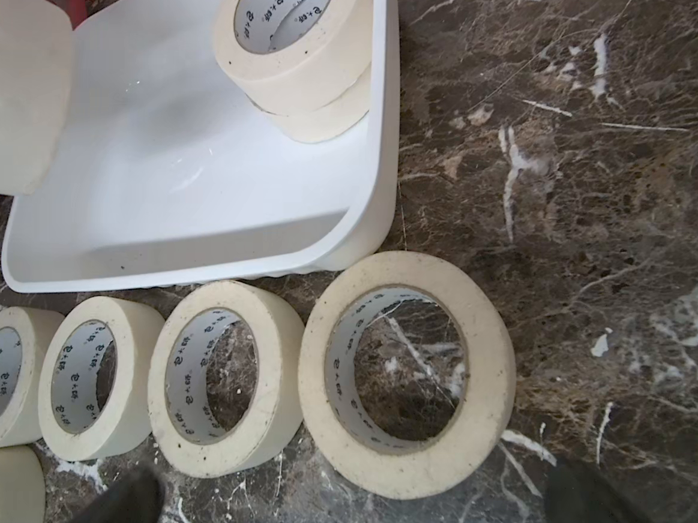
> What is the forward (approach-axis) distance from the jaw tips to the art tape roll @ (204, 449) (centimetres)? Return JSON.
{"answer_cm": 10.9}
> How far forward, along the gripper's axis, is the shallow white plastic box @ (180, 194) from the tips of the jaws (centimetres)? Return JSON.
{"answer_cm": 28.9}
> For alignment with the art tape roll @ (204, 449), is a rightward move of the end effector required? Return JSON.
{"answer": false}
> Horizontal alignment with the shallow white plastic box @ (180, 194) requires moving which way, left or right? Return JSON.
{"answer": "left"}
